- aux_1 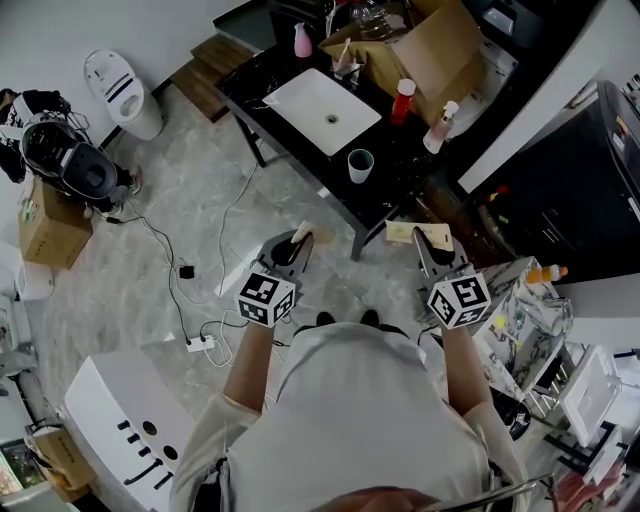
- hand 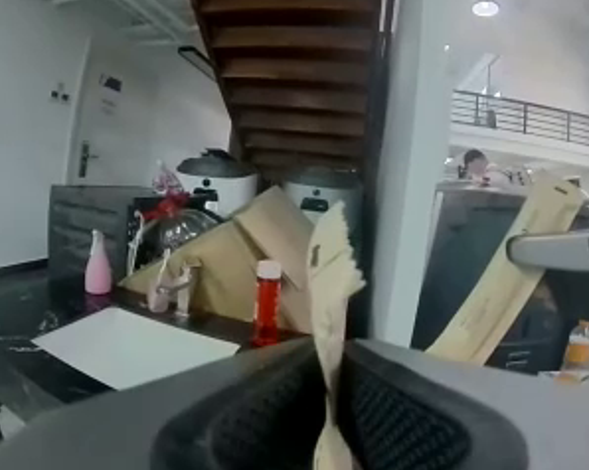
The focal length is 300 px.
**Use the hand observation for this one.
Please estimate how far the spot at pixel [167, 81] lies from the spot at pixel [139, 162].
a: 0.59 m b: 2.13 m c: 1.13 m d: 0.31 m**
c

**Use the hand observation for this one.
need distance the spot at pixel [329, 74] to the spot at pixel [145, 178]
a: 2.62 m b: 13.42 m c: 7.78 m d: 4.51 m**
a

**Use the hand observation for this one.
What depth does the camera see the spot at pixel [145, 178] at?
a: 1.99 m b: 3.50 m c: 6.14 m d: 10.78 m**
b

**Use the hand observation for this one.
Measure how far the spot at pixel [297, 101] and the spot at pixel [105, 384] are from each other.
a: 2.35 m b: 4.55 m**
a

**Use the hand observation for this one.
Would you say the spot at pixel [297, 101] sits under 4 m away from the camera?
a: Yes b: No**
a

